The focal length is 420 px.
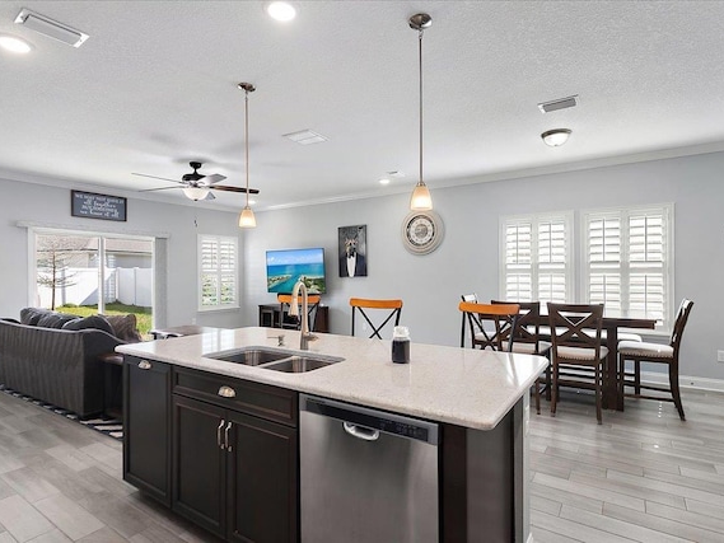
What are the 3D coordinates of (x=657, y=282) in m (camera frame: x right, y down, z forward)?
(3.31, 0.13, 4.59)

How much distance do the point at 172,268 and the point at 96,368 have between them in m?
3.76

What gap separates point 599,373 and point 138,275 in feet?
22.9

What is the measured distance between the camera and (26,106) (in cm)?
339

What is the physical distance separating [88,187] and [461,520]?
22.8 feet

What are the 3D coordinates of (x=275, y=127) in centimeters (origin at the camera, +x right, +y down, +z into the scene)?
(-80, -133, 389)

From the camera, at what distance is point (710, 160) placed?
14.3 feet

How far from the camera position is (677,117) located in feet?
11.7

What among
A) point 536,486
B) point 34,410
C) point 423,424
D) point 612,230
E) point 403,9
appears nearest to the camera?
point 423,424

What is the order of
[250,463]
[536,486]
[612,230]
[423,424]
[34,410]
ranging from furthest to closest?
[612,230], [34,410], [536,486], [250,463], [423,424]

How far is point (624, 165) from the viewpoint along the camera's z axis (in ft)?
15.7

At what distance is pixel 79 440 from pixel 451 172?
16.0ft

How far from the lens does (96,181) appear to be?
6.07 meters

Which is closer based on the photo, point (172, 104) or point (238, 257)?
point (172, 104)

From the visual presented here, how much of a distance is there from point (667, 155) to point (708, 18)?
110 inches

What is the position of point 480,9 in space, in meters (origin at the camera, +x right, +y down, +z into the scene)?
(0.61, -1.35, 2.14)

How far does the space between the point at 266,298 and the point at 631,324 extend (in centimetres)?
624

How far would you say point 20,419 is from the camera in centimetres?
383

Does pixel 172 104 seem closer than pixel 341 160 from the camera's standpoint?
Yes

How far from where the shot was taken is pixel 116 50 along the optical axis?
257 cm

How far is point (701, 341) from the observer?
4394 millimetres

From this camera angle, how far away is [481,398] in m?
1.39

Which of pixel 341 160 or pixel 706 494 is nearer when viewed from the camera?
pixel 706 494
